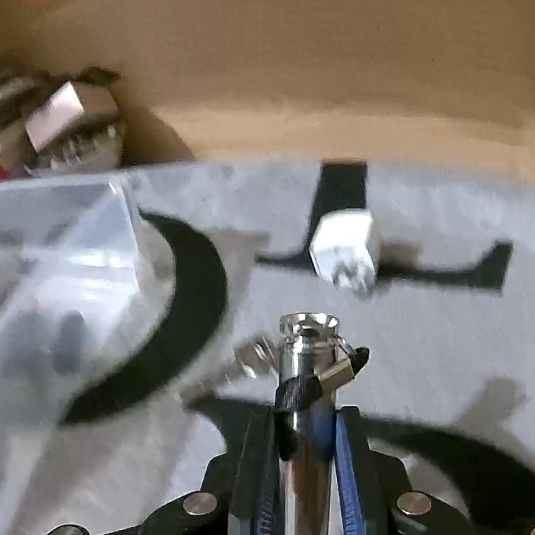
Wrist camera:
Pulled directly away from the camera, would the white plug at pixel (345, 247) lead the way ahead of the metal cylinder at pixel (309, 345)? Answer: yes
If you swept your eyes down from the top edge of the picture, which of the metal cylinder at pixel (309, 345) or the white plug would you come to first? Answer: the white plug
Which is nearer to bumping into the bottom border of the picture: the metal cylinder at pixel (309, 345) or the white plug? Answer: the metal cylinder
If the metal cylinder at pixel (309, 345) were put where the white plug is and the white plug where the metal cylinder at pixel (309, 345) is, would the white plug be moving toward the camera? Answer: yes
